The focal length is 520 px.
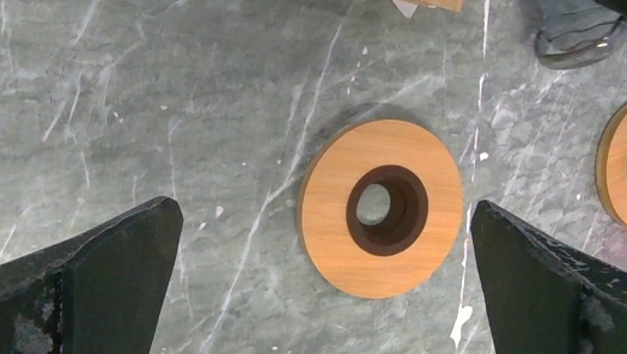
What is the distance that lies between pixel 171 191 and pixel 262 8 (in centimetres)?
12.6

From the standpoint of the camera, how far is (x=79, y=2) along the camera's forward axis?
287 millimetres

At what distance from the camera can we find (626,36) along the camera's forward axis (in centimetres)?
32.5

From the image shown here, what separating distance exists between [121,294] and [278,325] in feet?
0.823

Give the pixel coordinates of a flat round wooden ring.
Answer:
(383, 208)

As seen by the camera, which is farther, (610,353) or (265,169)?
(265,169)

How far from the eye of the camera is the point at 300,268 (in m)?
0.355

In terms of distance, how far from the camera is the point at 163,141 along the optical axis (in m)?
0.313

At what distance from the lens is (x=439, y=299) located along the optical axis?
1.306 feet

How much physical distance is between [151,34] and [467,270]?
285 mm

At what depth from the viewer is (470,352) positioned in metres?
0.416

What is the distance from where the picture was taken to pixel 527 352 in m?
0.104

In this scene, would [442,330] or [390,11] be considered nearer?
[390,11]

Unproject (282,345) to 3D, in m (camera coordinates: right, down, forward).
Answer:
(-0.020, 0.113, 0.357)

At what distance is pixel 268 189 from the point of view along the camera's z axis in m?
0.339

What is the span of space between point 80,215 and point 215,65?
0.383ft

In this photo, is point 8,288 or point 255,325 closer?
point 8,288

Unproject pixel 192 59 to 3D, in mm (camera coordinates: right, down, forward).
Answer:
(-73, -71, 312)
